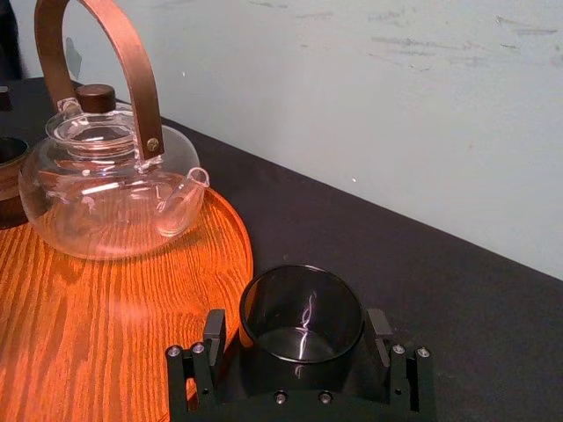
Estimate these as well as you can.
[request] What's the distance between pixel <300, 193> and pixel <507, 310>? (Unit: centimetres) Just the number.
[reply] 22.3
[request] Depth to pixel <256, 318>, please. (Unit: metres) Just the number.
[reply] 0.218
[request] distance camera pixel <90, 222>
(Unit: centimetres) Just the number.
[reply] 25.4
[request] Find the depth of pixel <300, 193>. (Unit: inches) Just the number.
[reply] 15.5
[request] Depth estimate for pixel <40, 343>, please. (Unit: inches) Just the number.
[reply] 8.6
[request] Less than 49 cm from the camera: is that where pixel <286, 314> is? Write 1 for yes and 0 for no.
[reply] 1
